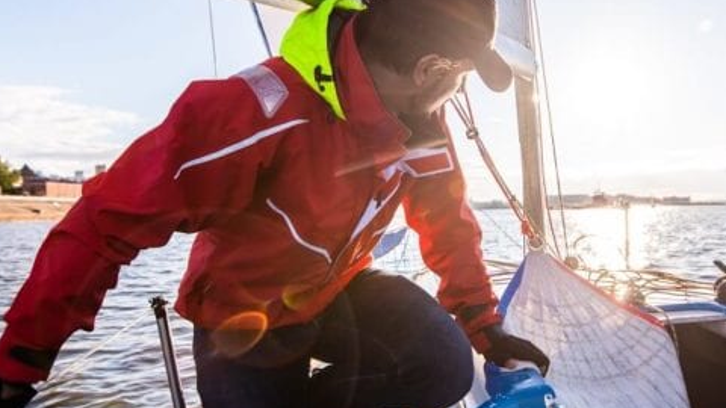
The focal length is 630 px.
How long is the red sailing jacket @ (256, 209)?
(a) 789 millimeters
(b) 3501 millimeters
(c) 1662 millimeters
(a) 789 millimeters
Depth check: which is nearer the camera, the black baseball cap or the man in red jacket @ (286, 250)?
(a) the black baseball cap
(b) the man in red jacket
(a) the black baseball cap
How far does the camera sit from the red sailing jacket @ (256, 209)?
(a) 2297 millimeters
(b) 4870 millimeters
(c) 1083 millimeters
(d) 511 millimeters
(c) 1083 millimeters
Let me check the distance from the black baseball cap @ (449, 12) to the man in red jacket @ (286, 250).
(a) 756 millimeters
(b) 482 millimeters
(b) 482 millimeters
